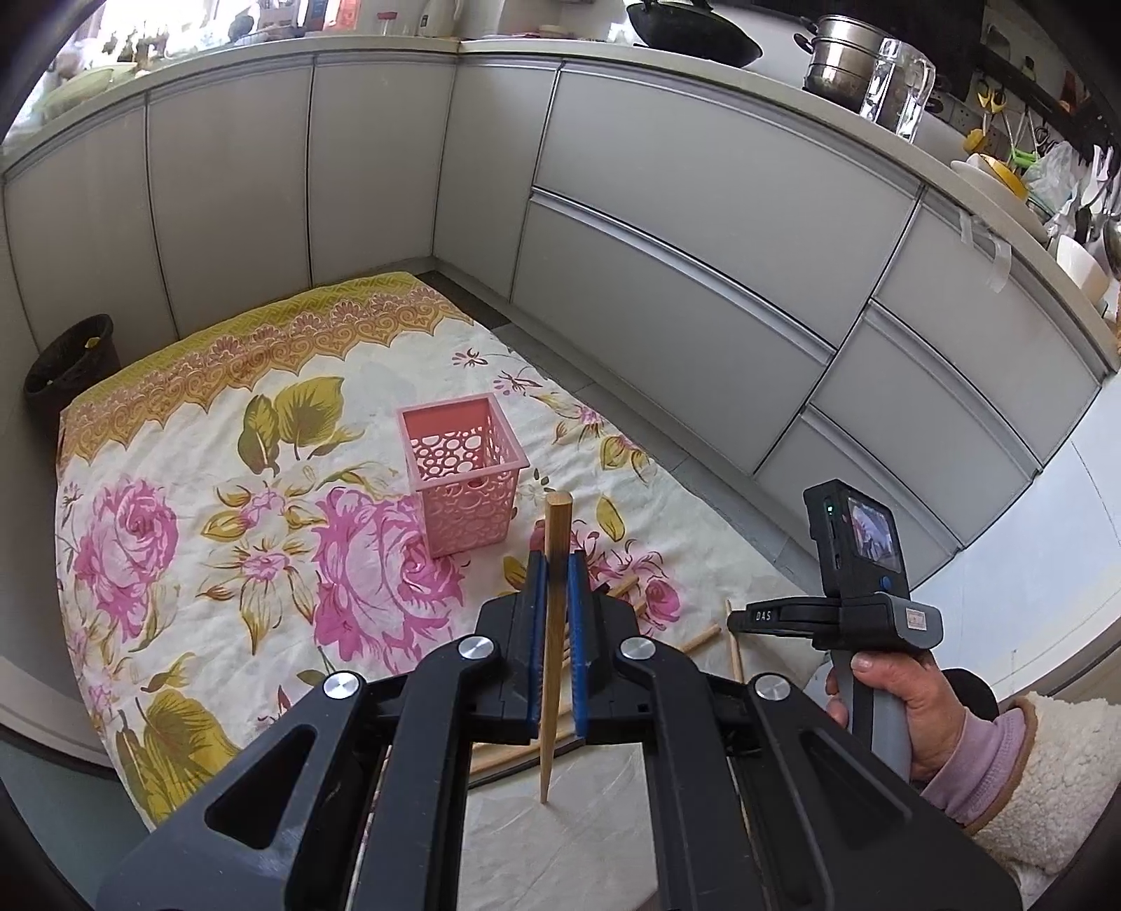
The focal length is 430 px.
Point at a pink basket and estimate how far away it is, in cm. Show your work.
Position in the image: (464, 457)
Edge pixels: (456, 399), (482, 545)
Span in pixels = √((482 − 456)² + (545 − 399)²) = 148 px
True span ≈ 11.8 cm
Depth = focal length × true span / span in pixels = 430 × 11.8 / 148 = 34.3 cm
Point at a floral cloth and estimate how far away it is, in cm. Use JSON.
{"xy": [243, 551], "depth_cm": 28.7}
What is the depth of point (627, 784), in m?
0.236
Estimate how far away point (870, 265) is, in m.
0.481
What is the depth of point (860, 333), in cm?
54.3
